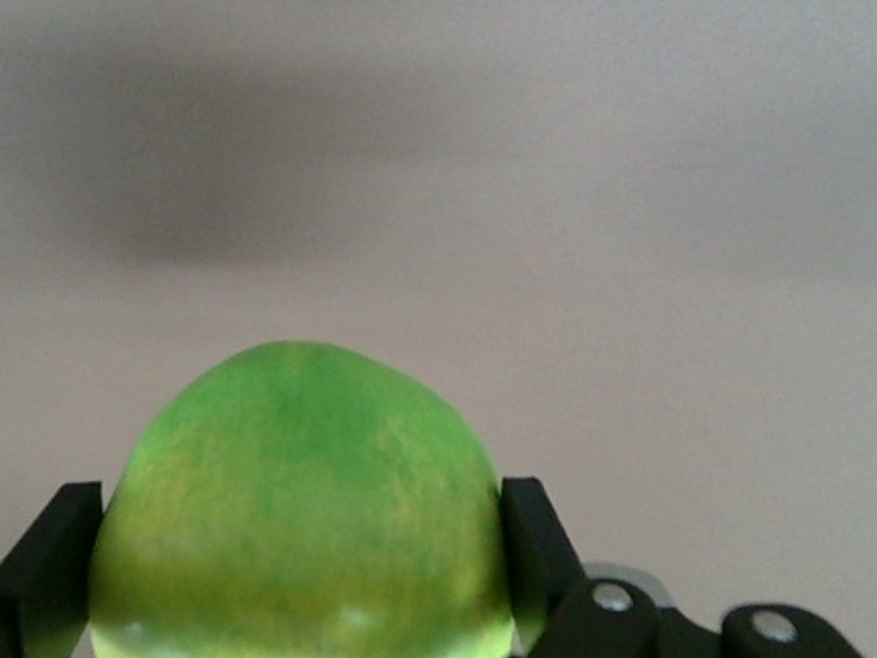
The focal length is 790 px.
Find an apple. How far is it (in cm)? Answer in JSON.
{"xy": [301, 537], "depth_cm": 12.6}
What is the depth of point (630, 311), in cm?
37.0
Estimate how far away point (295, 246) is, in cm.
36.7
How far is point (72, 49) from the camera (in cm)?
32.6
